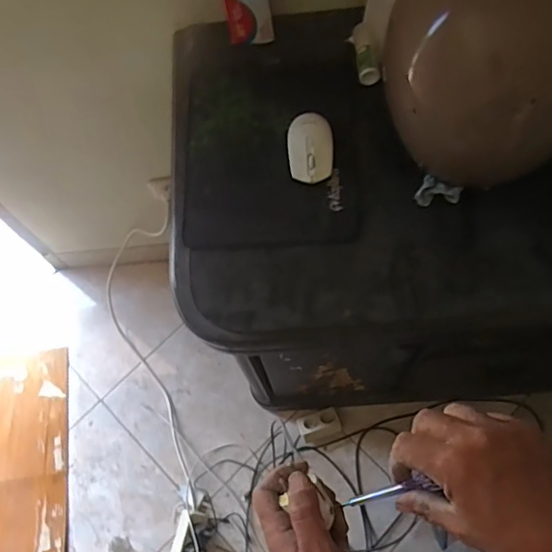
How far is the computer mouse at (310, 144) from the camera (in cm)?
71.2
